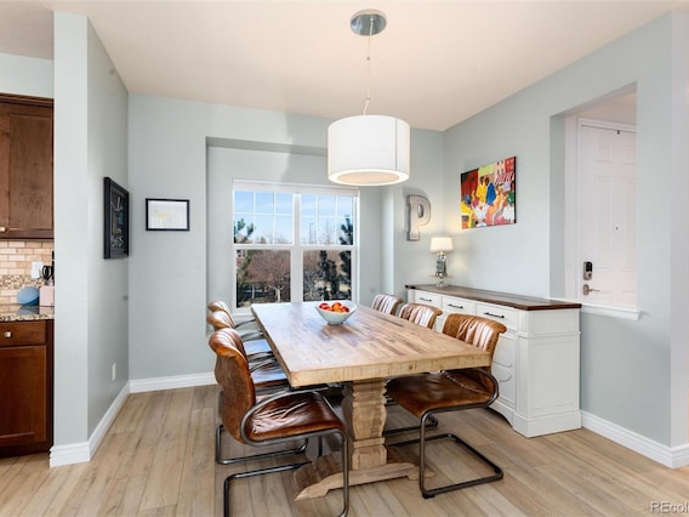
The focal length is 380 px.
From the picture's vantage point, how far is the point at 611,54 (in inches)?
107

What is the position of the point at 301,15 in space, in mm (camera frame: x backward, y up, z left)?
(-2409, 1545, 275)

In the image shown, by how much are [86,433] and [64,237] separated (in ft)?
4.16

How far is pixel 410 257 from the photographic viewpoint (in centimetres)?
455

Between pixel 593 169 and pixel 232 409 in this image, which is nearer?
pixel 232 409

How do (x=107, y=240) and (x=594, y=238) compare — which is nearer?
(x=107, y=240)

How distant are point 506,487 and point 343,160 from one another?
2.10m

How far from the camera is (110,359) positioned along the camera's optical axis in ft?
9.88

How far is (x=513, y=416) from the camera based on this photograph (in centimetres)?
292

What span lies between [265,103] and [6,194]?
7.37 feet

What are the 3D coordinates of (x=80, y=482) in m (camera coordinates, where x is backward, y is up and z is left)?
(-2.18, -1.29, 1.52)

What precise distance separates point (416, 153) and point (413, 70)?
147cm

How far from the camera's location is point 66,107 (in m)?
2.40

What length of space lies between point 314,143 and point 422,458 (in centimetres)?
320

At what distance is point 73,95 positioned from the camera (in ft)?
7.91

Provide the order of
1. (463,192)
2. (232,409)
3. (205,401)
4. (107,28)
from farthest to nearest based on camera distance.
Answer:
1. (463,192)
2. (205,401)
3. (107,28)
4. (232,409)

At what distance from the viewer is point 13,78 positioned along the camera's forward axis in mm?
2974

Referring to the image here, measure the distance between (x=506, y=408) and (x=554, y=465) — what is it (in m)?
0.63

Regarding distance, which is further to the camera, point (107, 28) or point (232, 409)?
point (107, 28)

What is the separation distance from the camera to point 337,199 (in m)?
4.73

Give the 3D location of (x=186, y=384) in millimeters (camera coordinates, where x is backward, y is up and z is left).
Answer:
(-3768, -1251, 1579)

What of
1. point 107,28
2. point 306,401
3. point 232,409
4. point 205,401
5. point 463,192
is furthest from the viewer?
point 463,192

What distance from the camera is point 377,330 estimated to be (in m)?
2.46
